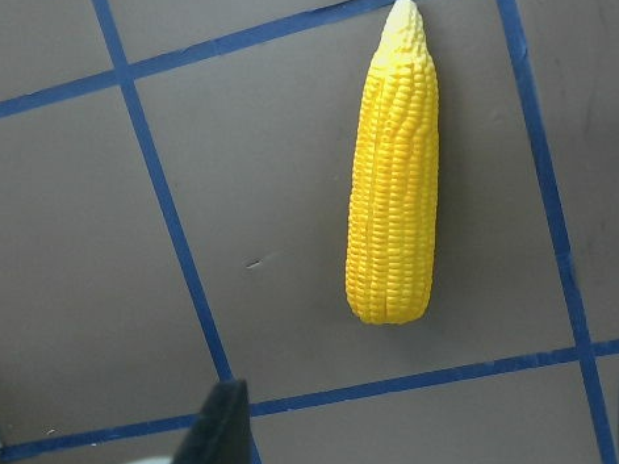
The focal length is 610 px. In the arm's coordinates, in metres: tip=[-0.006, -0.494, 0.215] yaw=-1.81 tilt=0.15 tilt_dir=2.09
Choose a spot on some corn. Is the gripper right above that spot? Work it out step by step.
Corn: at (394, 166)
Going straight down, the gripper lands at: (441, 192)
Offset right in the picture: about -0.025 m
Offset up in the picture: about 0.025 m
Picture right, in the arm's axes = (cos(yaw), sin(yaw)) = (cos(-1.81), sin(-1.81)) = (-0.237, -0.972)
Picture up, in the arm's axes = (-sin(yaw), cos(yaw)) = (0.972, -0.237)
Move = offset right * picture right + offset up * picture up = -0.025 * (-0.237, -0.972) + 0.025 * (0.972, -0.237) = (0.030, 0.018) m
Target = tip + move = (-0.006, -0.494) + (0.030, 0.018) = (0.024, -0.476) m
Distance to move = sqrt(0.030^2 + 0.018^2) = 0.035 m
Lined up (within 0.02 m)? 0.035 >= 0.02, so no
